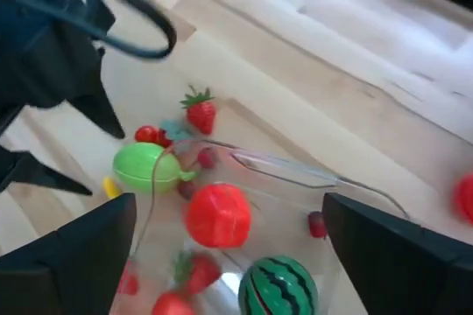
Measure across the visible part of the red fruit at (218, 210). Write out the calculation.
Real size ~ 5.4 cm
Edges: (218, 184), (218, 248)
Apparent size = 248 - 184 = 64 px
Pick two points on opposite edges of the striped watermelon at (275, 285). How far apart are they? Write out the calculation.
Real size ~ 5.9 cm
Edges: (239, 285), (315, 285)
Apparent size = 315 - 239 = 76 px
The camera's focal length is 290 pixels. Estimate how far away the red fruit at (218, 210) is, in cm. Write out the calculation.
Distance = focal length * real size / apparent size = 290 * 5.4 / 64 = 24.5 cm
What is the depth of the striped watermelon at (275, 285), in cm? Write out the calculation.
Distance = focal length * real size / apparent size = 290 * 5.9 / 76 = 22.5 cm
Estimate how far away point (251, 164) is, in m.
0.299
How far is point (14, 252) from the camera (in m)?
0.062
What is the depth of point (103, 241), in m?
0.078
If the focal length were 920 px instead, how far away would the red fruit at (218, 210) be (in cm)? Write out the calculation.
Distance = focal length * real size / apparent size = 920 * 5.4 / 64 = 77.6 cm
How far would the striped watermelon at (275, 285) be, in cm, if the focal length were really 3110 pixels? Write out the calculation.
Distance = focal length * real size / apparent size = 3110 * 5.9 / 76 = 241.4 cm
